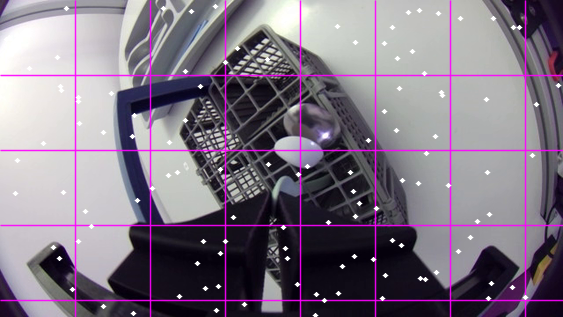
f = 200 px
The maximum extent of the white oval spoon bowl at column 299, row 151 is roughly 2.6 cm.
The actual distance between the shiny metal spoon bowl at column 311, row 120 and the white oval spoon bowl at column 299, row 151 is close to 1.8 cm.
